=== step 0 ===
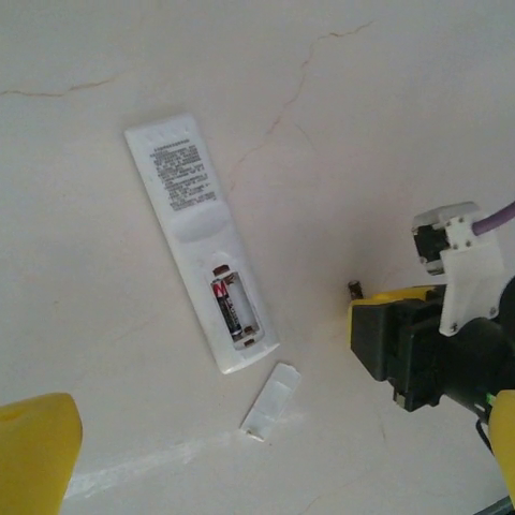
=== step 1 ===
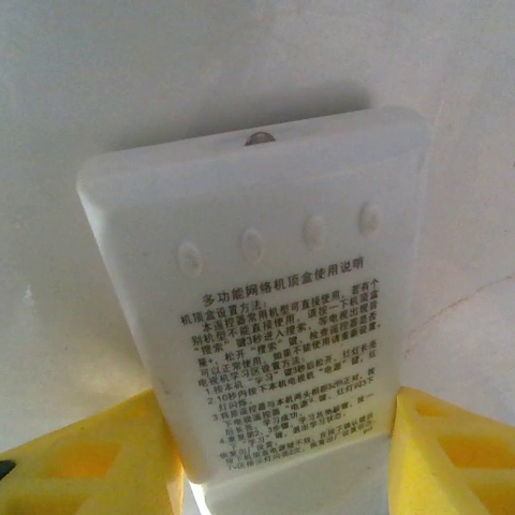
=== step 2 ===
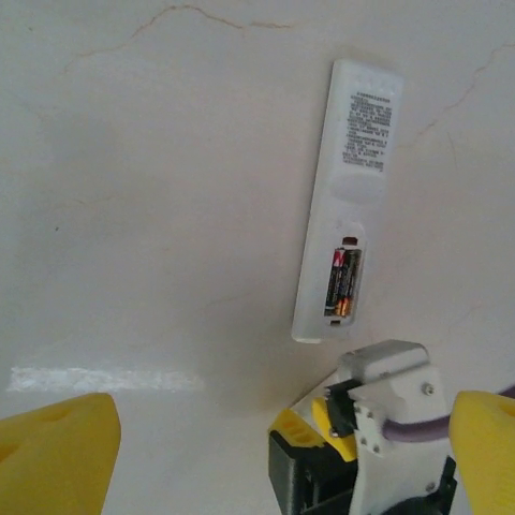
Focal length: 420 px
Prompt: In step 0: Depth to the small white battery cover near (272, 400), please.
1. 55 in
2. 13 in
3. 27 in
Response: 2.

